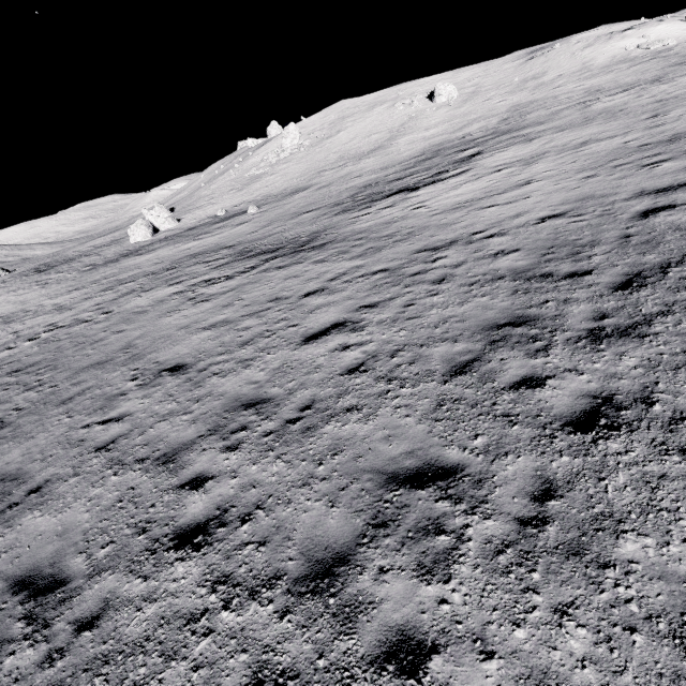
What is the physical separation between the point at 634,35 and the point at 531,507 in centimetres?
6291

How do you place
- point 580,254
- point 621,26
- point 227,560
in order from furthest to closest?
1. point 621,26
2. point 580,254
3. point 227,560

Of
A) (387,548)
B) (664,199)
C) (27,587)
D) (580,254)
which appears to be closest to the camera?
(387,548)

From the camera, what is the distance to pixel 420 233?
1392 centimetres

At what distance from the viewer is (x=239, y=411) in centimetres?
729

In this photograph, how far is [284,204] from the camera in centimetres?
3284

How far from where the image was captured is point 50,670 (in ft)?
13.0

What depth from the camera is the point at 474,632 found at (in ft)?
10.4

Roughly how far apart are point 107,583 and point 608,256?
11.6m

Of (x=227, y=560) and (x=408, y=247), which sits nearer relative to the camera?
(x=227, y=560)

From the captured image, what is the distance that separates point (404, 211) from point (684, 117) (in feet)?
48.8

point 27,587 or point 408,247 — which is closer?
point 27,587

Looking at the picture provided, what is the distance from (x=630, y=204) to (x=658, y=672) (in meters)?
12.1

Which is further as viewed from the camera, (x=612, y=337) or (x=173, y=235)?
(x=173, y=235)

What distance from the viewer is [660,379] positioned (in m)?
4.90

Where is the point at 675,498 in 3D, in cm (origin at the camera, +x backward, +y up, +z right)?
(-361, -164, 350)

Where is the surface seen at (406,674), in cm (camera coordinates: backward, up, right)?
(-307, -297, 57)

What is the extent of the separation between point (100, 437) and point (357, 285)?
807cm

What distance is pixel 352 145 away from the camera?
46125 mm

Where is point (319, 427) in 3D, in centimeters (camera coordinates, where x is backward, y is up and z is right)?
(-614, -151, -41)

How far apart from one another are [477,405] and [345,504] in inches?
101

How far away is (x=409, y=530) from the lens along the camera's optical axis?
4.14 meters

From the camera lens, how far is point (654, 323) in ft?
19.4
